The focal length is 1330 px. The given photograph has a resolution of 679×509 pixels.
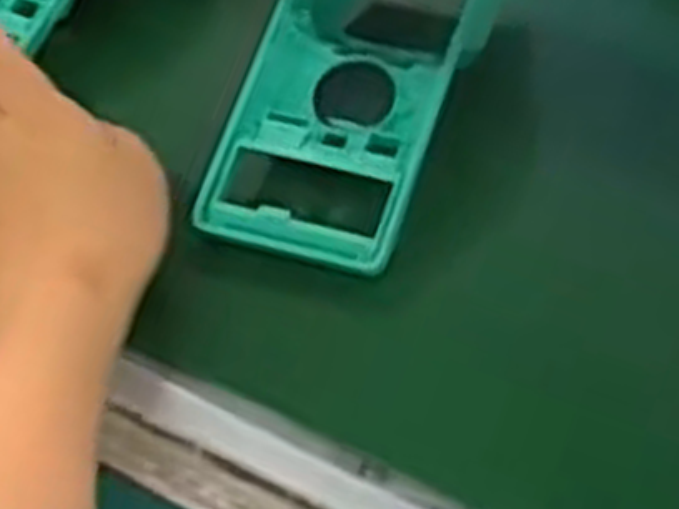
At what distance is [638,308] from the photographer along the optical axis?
19.78 inches

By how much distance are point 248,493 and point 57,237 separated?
0.359 feet

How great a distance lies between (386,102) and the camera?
55.2 centimetres

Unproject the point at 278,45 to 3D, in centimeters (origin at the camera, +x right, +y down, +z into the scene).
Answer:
(-2.5, -8.8, 55.9)

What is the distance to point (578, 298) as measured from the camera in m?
0.513

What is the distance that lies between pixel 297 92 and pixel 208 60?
0.303ft

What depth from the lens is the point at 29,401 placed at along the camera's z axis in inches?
17.02

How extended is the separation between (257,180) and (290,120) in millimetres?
30

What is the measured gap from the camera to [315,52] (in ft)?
1.863

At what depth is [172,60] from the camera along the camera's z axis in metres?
0.629

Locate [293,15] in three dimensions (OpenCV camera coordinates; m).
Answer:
(-0.019, -0.102, 0.566)

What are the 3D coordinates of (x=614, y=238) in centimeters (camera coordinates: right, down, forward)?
(11.1, -0.6, 52.3)

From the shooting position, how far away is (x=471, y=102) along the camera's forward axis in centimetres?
57.0

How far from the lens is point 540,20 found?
0.597 meters

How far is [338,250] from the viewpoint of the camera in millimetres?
517
